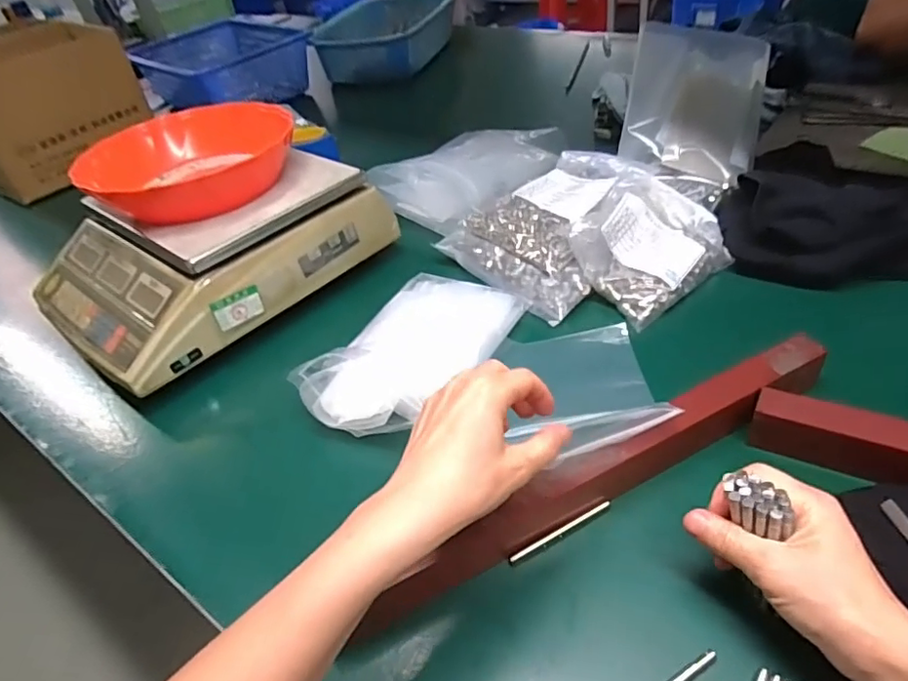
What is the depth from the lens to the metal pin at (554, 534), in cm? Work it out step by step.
Edges: (508, 563), (611, 503)
Actual size across the view ≈ 7.9 cm
Size in pixels = √((611 - 508)² + (563 - 503)²) = 119 px
Focal length ≈ 570 px
Distance from the camera = focal length · actual size / size in pixels = 570 · 7.9 / 119 = 37.8 cm
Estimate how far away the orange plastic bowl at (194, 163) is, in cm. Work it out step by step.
Edges: (71, 183), (292, 133)
Actual size across the view ≈ 23.9 cm
Size in pixels = √((292 - 71)² + (183 - 133)²) = 227 px
Distance from the camera = focal length · actual size / size in pixels = 570 · 23.9 / 227 = 60.0 cm
